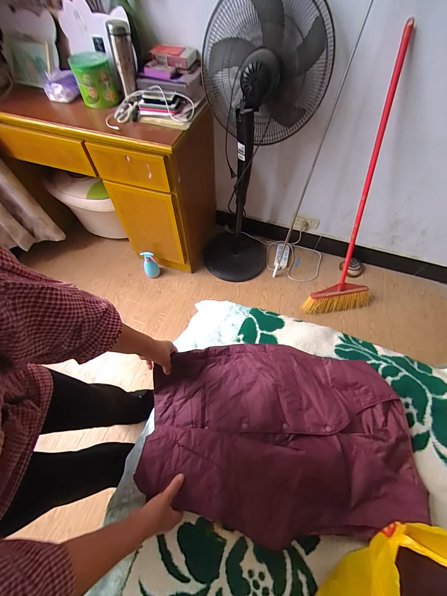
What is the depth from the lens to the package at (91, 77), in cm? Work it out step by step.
Edge pixels: (85, 52), (104, 109)
Real size parallel to the image plane ≈ 23.2 cm
Size in the image = √((104 − 85)² + (109 − 52)²) = 60 px
Focal length ≈ 250 px
Distance = focal length × real size ÷ size in the image = 250 × 23.2 ÷ 60 = 96.7 cm
